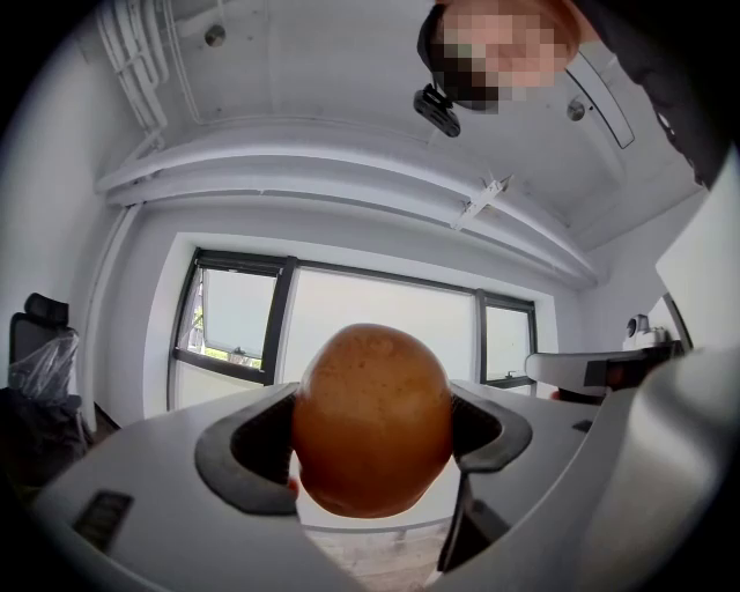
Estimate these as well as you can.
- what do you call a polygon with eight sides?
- an octagon
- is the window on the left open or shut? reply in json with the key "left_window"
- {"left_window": "open"}
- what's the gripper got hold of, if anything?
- a round, shiny brown object
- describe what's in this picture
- a gripper holds a round brown object in a white room with dark-framed windows, a black office chair off to the left and a person with a blurred-out face at the top.
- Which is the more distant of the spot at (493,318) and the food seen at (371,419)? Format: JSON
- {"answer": "spot at (493,318)"}
